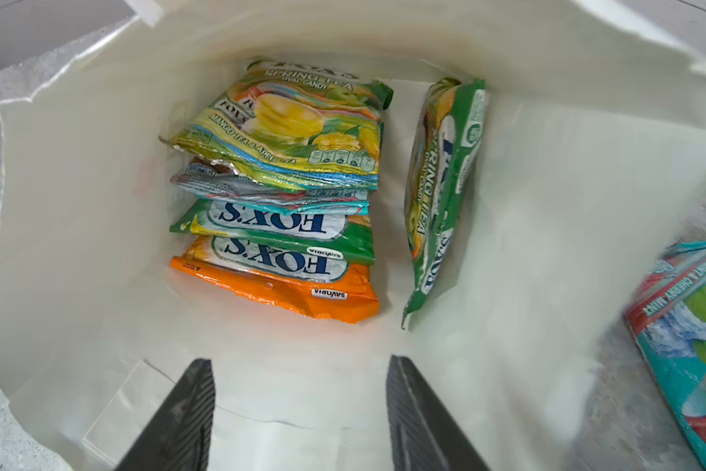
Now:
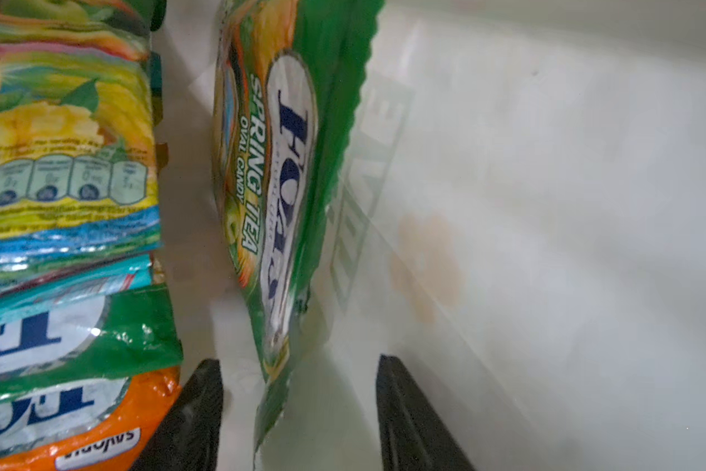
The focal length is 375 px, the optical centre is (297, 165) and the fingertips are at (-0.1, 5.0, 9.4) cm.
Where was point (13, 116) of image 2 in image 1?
[328, 135]
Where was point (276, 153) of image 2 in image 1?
[440, 167]
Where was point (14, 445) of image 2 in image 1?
[297, 275]
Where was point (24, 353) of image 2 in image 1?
[311, 233]
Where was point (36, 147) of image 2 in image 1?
[336, 146]
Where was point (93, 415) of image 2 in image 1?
[330, 277]
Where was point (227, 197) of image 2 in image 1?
[412, 202]
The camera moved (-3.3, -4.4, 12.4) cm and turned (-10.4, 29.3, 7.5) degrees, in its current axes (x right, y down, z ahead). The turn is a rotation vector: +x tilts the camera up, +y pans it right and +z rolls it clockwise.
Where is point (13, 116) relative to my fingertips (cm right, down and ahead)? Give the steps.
Match in image 1: (328, 135)
Lens distortion: small
With the camera's turn undone = (328, 135) rotated by (10.4, -29.3, -7.5) degrees = (113, 66)
Disparity in x = 113 - 13 = 100 px
Pixels from centre = 113 - 297 = -184 px
Depth = (focal length * move right - pixels from centre * move ahead) / disparity = (375 * (-3.3) - (-184) * 12.4) / 100 = (-1237.5 - (-2281.6)) / 100 = 1044.1 / 100 = 10.4 cm
Right of the camera = (x - centre x) * depth / focal length = (13 - 297) * 10.4 / 375 = -7.9 cm
Down from the camera = (y - centre y) * depth / focal length = (116 - 165) * 10.4 / 375 = -1.4 cm
Offset = (right, down, depth) - fingertips = (-7.9, -1.4, 10.4) - (-0.1, 5.0, 9.4) = (-7.8, -6.4, 1.0) cm
Between the fingers? no
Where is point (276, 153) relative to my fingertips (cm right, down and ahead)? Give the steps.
Match in image 1: (440, 167)
Lens distortion: small
With the camera's turn undone = (440, 167) rotated by (10.4, -29.3, -7.5) degrees = (237, 93)
Disparity in y = 93 - 153 = -60 px
Pixels from centre = 93 - 165 = -72 px
Depth = (focal length * move down - pixels from centre * move ahead) / disparity = (375 * (-4.4) - (-72) * 12.4) / (-60) = (-1650 - (-892.8)) / (-60) = -757.2 / (-60) = 12.6 cm
Right of the camera = (x - centre x) * depth / focal length = (276 - 297) * 12.6 / 375 = -0.7 cm
Down from the camera = (y - centre y) * depth / focal length = (153 - 165) * 12.6 / 375 = -0.4 cm
Offset = (right, down, depth) - fingertips = (-0.7, -0.4, 12.6) - (-0.1, 5.0, 9.4) = (-0.6, -5.4, 3.2) cm
Between the fingers? no
